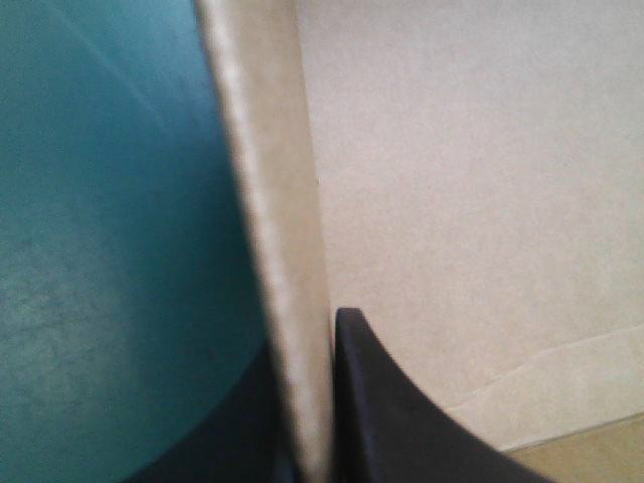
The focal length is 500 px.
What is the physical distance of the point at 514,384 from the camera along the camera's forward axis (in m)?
0.19

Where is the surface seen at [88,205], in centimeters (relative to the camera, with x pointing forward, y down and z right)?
(16.8, -0.4, -7.7)

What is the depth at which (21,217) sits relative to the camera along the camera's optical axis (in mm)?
166

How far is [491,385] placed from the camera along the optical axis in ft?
0.62

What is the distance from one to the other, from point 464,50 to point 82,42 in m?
0.12

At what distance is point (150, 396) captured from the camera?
180mm

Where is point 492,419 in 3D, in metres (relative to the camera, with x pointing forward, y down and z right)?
(0.192, 0.077, 0.067)

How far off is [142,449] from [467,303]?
0.13 meters

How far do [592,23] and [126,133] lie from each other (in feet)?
0.53

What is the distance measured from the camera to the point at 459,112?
0.17 m

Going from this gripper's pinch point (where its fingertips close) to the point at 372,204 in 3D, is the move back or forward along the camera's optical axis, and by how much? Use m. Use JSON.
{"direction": "forward", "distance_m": 0.054}

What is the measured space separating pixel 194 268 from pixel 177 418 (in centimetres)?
5.6

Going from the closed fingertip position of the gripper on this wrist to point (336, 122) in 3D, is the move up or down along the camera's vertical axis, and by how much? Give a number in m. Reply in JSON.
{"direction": "up", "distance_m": 0.064}

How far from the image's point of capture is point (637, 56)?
0.18 meters

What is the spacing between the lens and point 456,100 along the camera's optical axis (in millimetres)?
170

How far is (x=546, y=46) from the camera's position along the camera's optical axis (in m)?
0.17

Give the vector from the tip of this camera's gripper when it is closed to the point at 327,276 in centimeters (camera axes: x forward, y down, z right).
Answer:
(5.6, -1.0, 0.2)

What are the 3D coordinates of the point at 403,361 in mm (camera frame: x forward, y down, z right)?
(185, 54, 31)

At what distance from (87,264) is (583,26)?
188 millimetres

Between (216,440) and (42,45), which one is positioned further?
(42,45)

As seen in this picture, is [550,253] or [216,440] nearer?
[216,440]

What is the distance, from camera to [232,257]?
0.18 metres

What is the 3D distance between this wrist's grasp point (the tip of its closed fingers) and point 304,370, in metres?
0.03

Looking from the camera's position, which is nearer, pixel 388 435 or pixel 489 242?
pixel 388 435

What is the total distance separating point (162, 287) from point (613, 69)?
0.574ft
